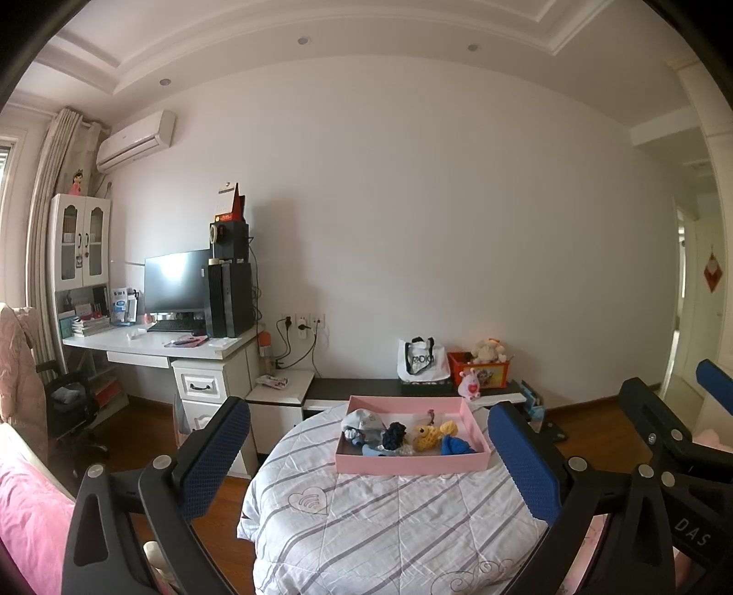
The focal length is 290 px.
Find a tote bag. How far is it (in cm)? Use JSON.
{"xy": [421, 360], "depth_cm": 164.0}
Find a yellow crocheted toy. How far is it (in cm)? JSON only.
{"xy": [429, 436], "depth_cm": 61.7}
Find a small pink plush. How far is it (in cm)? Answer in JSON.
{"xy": [469, 389], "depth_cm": 149.8}
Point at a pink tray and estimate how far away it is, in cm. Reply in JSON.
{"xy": [383, 405], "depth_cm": 73.5}
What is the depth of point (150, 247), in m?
1.653
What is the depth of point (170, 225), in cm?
162.5
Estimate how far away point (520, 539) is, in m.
0.320
